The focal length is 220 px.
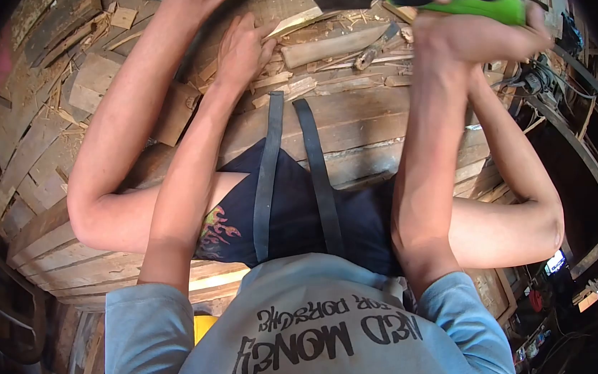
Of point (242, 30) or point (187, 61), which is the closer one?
point (242, 30)

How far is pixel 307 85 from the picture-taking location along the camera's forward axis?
407 mm

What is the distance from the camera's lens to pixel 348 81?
1.367 feet

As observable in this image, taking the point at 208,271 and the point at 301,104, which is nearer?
the point at 301,104

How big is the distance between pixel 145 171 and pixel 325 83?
389 millimetres

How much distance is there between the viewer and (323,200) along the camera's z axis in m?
0.311

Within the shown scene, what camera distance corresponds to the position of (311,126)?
0.348 meters

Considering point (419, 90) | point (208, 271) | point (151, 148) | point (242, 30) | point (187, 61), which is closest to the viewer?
point (419, 90)

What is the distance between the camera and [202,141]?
261 millimetres

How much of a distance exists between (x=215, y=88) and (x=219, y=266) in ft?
1.642

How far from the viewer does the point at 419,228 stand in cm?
23.4

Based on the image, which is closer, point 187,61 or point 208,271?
point 187,61

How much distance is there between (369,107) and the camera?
0.378m

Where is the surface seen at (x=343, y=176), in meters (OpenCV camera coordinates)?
(0.092, -0.022, 0.450)

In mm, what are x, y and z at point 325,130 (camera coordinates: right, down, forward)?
(44, -93, 356)

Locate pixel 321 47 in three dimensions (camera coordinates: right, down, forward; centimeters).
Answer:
(4.0, -25.1, 33.7)

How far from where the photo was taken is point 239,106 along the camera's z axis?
1.336 feet

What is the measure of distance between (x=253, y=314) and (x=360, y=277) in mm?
177

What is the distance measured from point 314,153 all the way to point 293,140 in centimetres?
4.4

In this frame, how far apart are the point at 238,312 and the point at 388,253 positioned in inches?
9.78

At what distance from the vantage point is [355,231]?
32.4cm

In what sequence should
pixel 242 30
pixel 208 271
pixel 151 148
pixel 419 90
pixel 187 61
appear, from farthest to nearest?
pixel 208 271 > pixel 151 148 > pixel 187 61 > pixel 242 30 > pixel 419 90

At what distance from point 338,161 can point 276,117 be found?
14.4cm
